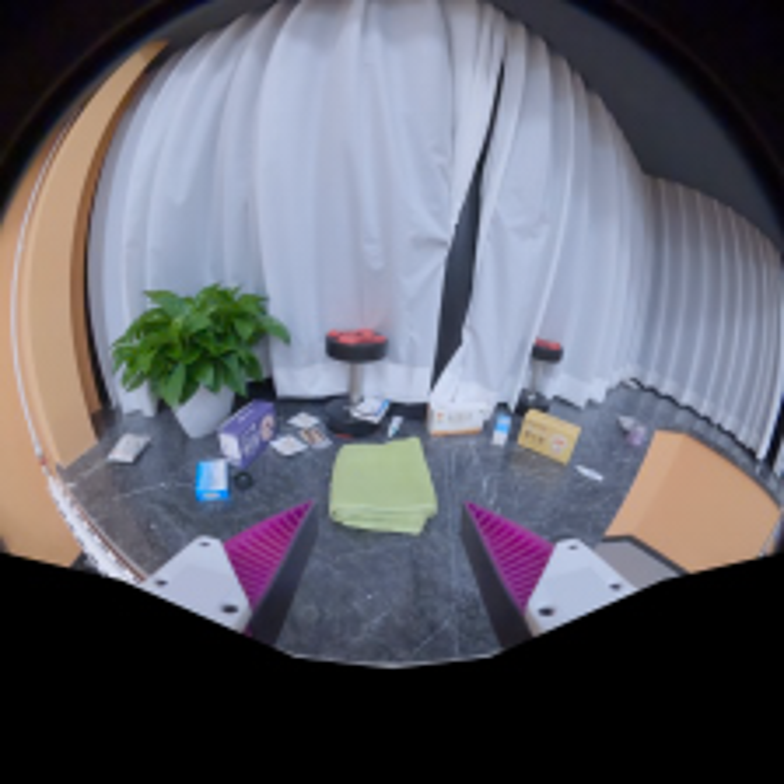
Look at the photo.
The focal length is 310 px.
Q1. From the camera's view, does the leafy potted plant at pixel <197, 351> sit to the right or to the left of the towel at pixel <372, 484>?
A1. Left.

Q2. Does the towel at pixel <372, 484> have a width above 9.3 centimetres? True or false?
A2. True.

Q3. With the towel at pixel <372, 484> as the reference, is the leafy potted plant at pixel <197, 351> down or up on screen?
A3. Up.

